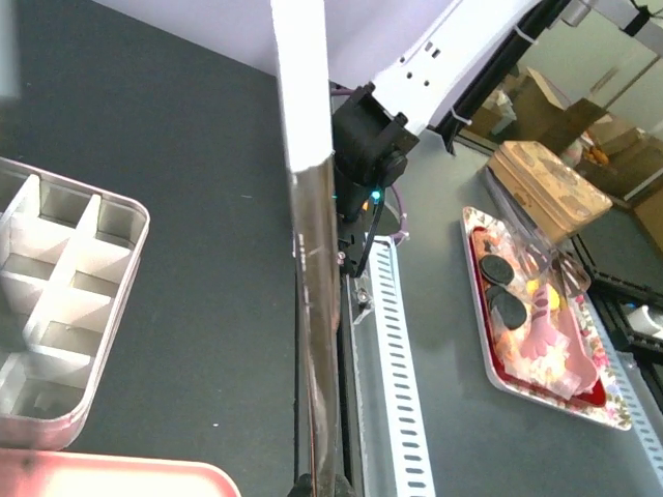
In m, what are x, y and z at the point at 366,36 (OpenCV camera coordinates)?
(0.055, -0.337, 0.719)

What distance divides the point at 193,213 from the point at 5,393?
235 mm

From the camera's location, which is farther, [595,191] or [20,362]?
[595,191]

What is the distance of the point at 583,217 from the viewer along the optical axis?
0.726 metres

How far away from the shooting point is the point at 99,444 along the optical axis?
292mm

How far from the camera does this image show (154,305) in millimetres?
372

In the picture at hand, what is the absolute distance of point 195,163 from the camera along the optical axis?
1.631ft

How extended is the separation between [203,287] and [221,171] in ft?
0.529

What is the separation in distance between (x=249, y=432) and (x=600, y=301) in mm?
624

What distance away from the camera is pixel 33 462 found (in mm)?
264

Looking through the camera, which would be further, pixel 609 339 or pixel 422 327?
pixel 609 339

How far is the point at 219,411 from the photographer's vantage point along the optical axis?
0.342 meters

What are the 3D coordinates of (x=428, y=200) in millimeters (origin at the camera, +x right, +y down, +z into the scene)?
(143, -71, 673)

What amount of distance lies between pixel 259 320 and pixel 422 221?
31.1 centimetres

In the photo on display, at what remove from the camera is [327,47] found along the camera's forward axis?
0.733 m

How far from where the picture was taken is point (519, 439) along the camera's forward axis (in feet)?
1.519

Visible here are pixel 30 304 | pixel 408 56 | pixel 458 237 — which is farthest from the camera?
pixel 458 237

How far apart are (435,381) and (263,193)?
0.278 metres

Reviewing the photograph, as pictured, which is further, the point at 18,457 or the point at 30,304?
the point at 30,304

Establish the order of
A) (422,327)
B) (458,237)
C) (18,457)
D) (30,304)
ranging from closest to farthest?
(18,457), (30,304), (422,327), (458,237)

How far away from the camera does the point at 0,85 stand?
1.431 ft

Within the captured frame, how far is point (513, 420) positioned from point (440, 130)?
0.536m

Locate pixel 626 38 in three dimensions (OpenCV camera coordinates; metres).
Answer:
(1.760, -1.253, 2.709)
